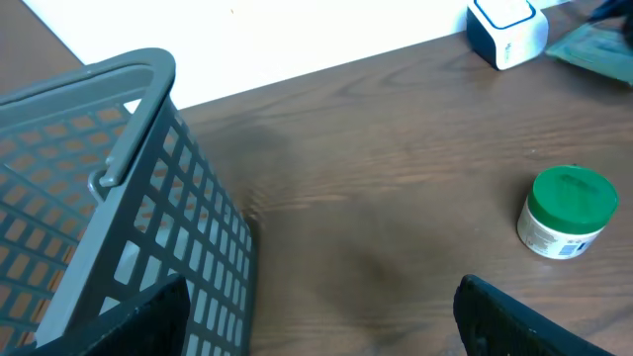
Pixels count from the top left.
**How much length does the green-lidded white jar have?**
98 mm

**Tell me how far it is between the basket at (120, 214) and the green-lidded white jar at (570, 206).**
364 mm

